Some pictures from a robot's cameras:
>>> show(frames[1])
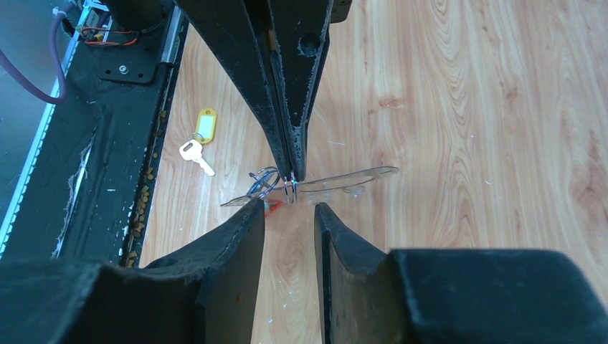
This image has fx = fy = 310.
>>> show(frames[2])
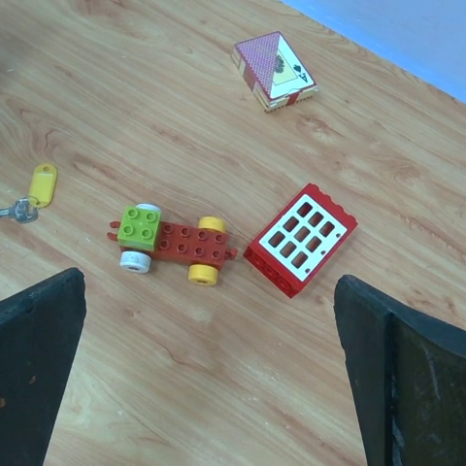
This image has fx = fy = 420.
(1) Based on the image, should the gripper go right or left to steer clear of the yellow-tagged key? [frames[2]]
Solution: right
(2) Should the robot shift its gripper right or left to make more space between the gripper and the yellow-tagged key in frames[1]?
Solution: right
